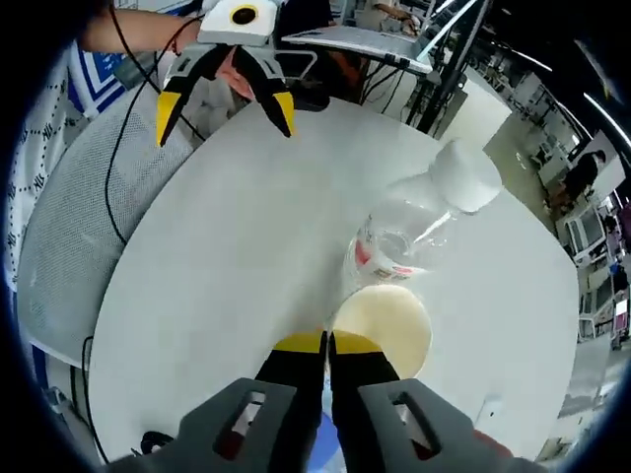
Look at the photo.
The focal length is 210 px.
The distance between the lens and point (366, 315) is 115 mm.
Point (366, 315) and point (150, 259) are 262 mm apart.
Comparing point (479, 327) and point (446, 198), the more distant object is point (479, 327).
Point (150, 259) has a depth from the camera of 195 mm.
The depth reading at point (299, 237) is 235 mm.
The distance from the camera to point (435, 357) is 196 mm.
